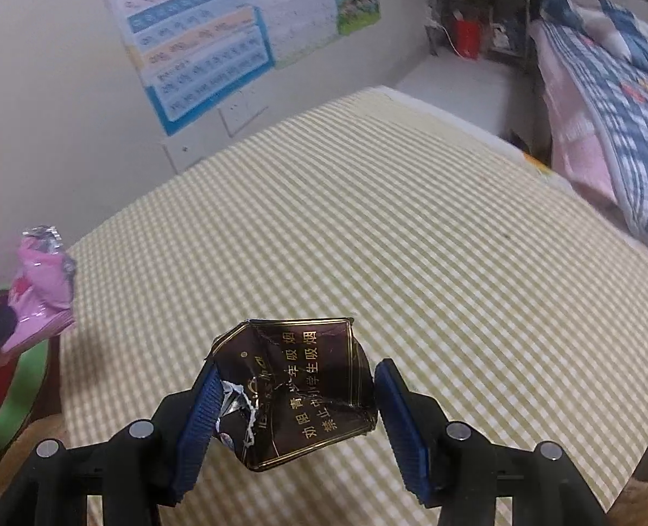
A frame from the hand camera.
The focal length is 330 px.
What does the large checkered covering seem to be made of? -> fabric
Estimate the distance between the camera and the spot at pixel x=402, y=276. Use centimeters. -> Approx. 24.4 cm.
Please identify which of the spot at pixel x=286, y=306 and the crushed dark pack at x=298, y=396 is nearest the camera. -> The crushed dark pack at x=298, y=396.
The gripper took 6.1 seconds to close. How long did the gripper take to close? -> 6.1 seconds
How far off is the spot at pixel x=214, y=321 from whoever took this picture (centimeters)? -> Approx. 24.3 cm.
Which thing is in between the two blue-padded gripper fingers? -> a crumpled dark brown pack
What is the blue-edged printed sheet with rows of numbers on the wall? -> a calendar
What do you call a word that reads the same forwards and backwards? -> a palindrome
